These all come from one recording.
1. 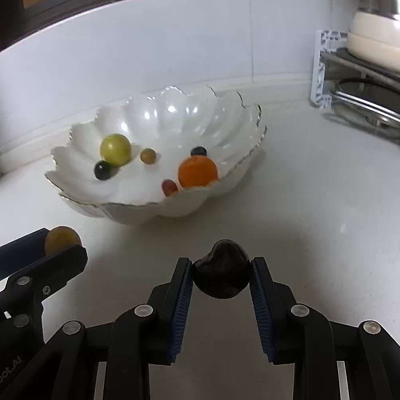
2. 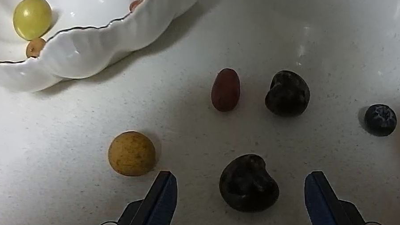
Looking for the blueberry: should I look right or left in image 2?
right
